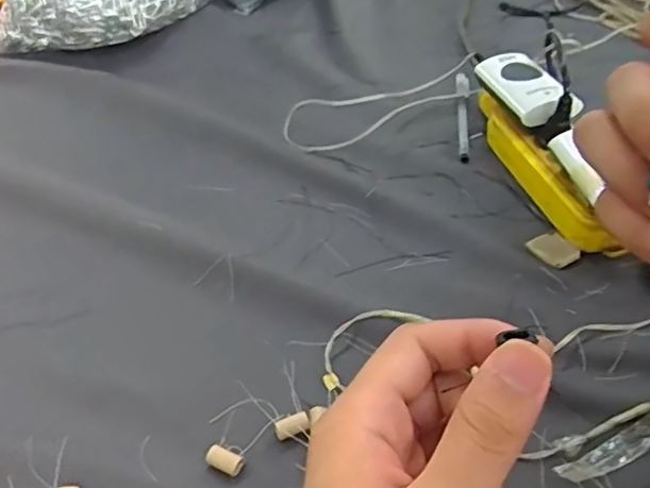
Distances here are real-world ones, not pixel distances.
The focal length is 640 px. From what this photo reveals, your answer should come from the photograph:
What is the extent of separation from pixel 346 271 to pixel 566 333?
161mm

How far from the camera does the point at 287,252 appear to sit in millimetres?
500

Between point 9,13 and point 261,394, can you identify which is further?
point 9,13

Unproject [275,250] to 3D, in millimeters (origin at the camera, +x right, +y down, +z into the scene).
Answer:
(-39, 5, 500)

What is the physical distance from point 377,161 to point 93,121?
28.1 centimetres

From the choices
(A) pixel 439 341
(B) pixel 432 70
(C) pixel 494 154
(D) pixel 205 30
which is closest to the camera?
(A) pixel 439 341

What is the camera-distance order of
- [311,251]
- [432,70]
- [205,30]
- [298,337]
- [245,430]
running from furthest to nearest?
[205,30], [432,70], [311,251], [298,337], [245,430]

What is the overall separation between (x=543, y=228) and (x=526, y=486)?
0.711 feet

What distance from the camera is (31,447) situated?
0.385 m

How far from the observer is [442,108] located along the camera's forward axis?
62.3 cm

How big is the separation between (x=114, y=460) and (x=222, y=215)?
215 mm

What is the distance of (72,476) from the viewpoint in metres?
0.371

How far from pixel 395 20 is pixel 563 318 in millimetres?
448

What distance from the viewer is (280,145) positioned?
1.948ft

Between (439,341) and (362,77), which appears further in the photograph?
(362,77)

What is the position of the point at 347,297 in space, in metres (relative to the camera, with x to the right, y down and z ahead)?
(0.016, 0.038, 0.461)

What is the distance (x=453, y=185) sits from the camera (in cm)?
55.0

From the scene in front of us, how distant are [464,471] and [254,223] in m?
0.376

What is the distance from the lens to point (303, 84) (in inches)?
26.34

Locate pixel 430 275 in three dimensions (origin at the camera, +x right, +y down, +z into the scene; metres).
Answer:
(0.078, 0.024, 0.472)

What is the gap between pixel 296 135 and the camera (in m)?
0.610

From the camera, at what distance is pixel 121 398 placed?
410 mm
